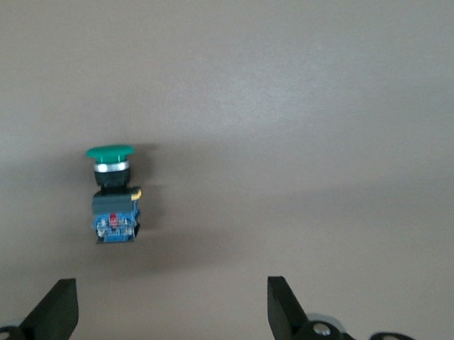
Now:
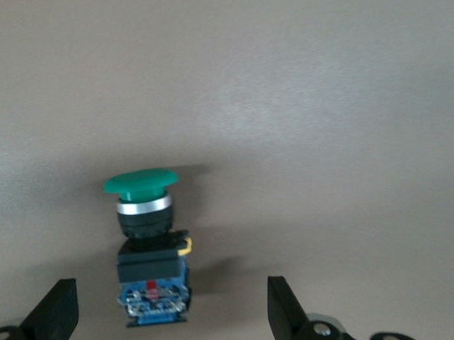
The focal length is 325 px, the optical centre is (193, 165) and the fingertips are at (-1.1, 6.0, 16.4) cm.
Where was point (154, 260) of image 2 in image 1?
[116, 201]
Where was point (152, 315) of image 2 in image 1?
[112, 236]
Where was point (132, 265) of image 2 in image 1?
[102, 204]
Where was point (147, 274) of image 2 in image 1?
[110, 210]
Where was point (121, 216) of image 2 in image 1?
[96, 172]
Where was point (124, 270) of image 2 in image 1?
[96, 207]
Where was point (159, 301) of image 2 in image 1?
[117, 227]
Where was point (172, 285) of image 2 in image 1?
[126, 218]
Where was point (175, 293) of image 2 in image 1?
[128, 223]
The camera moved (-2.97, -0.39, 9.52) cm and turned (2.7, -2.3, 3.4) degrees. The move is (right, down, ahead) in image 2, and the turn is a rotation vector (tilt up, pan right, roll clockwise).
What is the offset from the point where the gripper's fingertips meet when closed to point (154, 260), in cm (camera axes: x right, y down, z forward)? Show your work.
Same point in image 1: (116, 201)
Lens distortion: small
Corrected for the turn = (116, 201) rotated by (-2.7, 2.3, -3.4) degrees = (132, 220)
Shift in y = 220 − 260 = -40 px
Pixels from centre = 220 − 165 = 55 px
Depth = (focal length × move down − pixels from centre × move ahead) / shift = (325 × (-0.39) − 55 × 9.52) / (-40) = (-126.75 − 523.6) / (-40) = -650.35 / (-40) = 16.3 cm
Right of the camera = (x − centre x) × depth / focal length = (154 − 193) × 16.3 / 325 = -2.0 cm
Down from the camera = (y − centre y) × depth / focal length = (260 − 165) × 16.3 / 325 = 4.8 cm
Offset = (right, down, depth) − fingertips = (-2.0, 4.8, 16.3) − (-1.1, 6.0, 16.4) = (-0.9, -1.2, -0.1) cm
Is that point where the fingertips would close? maybe
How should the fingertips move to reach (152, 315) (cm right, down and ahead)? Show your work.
Same point in image 1: (112, 236)
Lens distortion: small
Corrected for the turn = (112, 236) rotated by (-2.7, 2.3, -3.4) degrees = (130, 256)
Shift in y = 256 − 315 = -59 px
Pixels from centre = 256 − 165 = 91 px
Depth = (focal length × move down − pixels from centre × move ahead) / shift = (325 × (-0.39) − 91 × 9.52) / (-59) = (-126.75 − 866.32) / (-59) = -993.07 / (-59) = 16.8 cm
Right of the camera = (x − centre x) × depth / focal length = (152 − 193) × 16.8 / 325 = -2.1 cm
Down from the camera = (y − centre y) × depth / focal length = (315 − 165) × 16.8 / 325 = 7.8 cm
Offset = (right, down, depth) − fingertips = (-2.1, 7.8, 16.8) − (-1.1, 6.0, 16.4) = (-1.0, 1.8, 0.4) cm
Is that point where the fingertips would close? no
